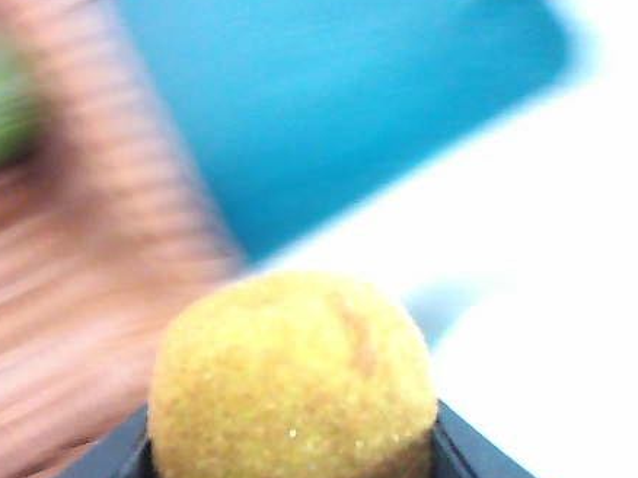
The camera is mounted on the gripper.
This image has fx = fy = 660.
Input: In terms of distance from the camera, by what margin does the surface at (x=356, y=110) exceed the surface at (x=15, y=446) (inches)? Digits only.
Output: 3.2
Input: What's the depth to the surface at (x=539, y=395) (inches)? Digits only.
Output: 13.1
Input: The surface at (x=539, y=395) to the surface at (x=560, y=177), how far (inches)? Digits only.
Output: 4.7
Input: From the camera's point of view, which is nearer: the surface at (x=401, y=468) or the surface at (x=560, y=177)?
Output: surface at (x=401, y=468)
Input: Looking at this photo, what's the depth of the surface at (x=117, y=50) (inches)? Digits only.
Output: 12.5
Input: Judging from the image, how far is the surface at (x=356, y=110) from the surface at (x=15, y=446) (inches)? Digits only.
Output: 8.7
